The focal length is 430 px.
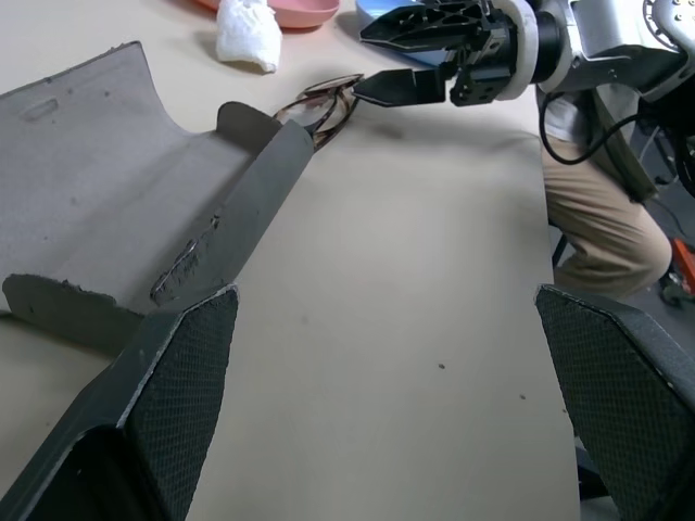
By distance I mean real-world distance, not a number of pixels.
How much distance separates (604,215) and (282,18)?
2.511ft

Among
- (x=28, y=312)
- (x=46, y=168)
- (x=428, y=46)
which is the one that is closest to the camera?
(x=28, y=312)

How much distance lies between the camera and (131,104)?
0.710 feet

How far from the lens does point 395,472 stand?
0.14m

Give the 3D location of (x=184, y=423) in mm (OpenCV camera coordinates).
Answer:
(-27, 26, 71)

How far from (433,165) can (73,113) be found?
20.8 cm

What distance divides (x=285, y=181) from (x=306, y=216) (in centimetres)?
2.4

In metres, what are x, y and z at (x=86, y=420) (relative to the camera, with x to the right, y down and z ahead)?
(-0.034, 0.020, 0.056)

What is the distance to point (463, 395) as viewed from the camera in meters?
0.17

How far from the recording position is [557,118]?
95.4 centimetres

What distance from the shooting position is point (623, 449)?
7.0cm

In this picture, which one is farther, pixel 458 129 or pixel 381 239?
pixel 458 129

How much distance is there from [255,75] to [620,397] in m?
0.33

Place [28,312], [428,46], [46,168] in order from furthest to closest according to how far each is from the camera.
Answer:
[428,46] > [46,168] > [28,312]

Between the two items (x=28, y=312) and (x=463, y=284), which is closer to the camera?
(x=28, y=312)

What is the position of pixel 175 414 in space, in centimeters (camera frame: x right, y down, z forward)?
(-2.7, 2.4, 6.8)

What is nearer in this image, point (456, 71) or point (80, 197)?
point (80, 197)

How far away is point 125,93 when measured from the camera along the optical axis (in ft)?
0.69

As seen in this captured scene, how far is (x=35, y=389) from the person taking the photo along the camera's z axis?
0.420 ft

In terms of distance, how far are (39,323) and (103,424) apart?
0.354 ft

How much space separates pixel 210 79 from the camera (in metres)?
0.30

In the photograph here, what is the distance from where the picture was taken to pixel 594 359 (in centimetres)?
7.9

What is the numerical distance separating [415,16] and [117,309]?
0.819 ft
